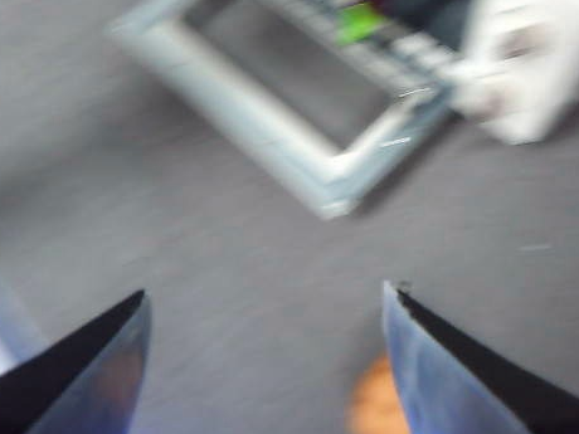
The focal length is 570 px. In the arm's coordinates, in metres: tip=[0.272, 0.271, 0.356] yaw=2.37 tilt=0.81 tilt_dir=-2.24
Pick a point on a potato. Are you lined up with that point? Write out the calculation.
Potato: at (380, 411)
Where the gripper would land if lowered vertically: (312, 410)
Gap right in the image: about 0.048 m
Gap up in the image: about -0.003 m
Image right, in the arm's axes = (cos(yaw), sin(yaw)) = (cos(2.37), sin(2.37)) = (-0.717, 0.697)
Image up, in the arm's axes = (-sin(yaw), cos(yaw)) = (-0.697, -0.717)
Move = gap right * image right + gap up * image up = 0.048 * (-0.717, 0.697) + (-0.003) * (-0.697, -0.717) = (-0.032, 0.036) m
Target = tip + move = (0.272, 0.271) + (-0.032, 0.036) = (0.240, 0.307) m
Distance to move = sqrt((-0.032)^2 + 0.036^2) = 0.048 m
Lined up (within 0.02 m)? 0.048 >= 0.02, so no
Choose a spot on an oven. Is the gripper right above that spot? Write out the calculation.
Oven: at (516, 8)
Where the gripper would land if lowered vertically: (312, 410)
Gap right in the image: about 0.137 m
Gap up in the image: about 0.225 m
Image right, in the arm's axes = (cos(yaw), sin(yaw)) = (cos(2.37), sin(2.37)) = (-0.717, 0.697)
Image up, in the arm's axes = (-sin(yaw), cos(yaw)) = (-0.697, -0.717)
Move = gap right * image right + gap up * image up = 0.137 * (-0.717, 0.697) + 0.225 * (-0.697, -0.717) = (-0.255, -0.066) m
Target = tip + move = (0.272, 0.271) + (-0.255, -0.066) = (0.017, 0.205) m
Distance to move = sqrt((-0.255)^2 + (-0.066)^2) = 0.263 m
Lined up (within 0.02 m)? 0.263 >= 0.02, so no
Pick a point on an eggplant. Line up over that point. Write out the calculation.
Eggplant: at (363, 20)
Where the gripper would land if lowered vertically: (312, 410)
Gap right in the image: about 0.053 m
Gap up in the image: about 0.323 m
Image right, in the arm's axes = (cos(yaw), sin(yaw)) = (cos(2.37), sin(2.37)) = (-0.717, 0.697)
Image up, in the arm's axes = (-sin(yaw), cos(yaw)) = (-0.697, -0.717)
Move = gap right * image right + gap up * image up = 0.053 * (-0.717, 0.697) + 0.323 * (-0.697, -0.717) = (-0.263, -0.195) m
Target = tip + move = (0.272, 0.271) + (-0.263, -0.195) = (0.009, 0.076) m
Distance to move = sqrt((-0.263)^2 + (-0.195)^2) = 0.327 m
Lined up before moving (within 0.02 m)? 0.327 >= 0.02, so no
